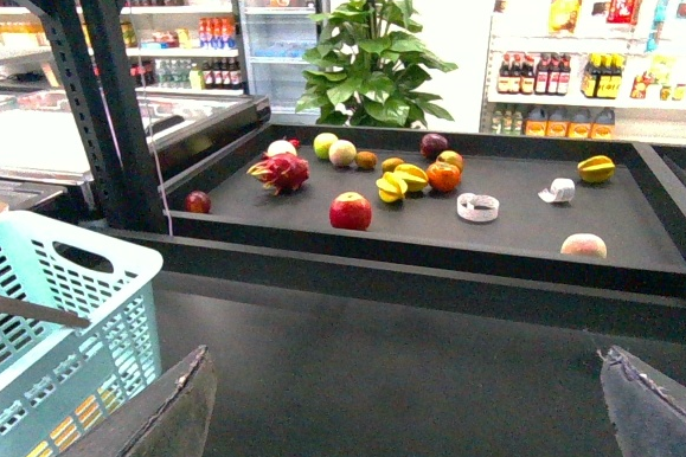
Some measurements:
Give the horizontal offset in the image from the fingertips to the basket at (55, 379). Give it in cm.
27 cm to the left
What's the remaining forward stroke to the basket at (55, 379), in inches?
8 in
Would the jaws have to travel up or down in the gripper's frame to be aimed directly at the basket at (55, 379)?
down
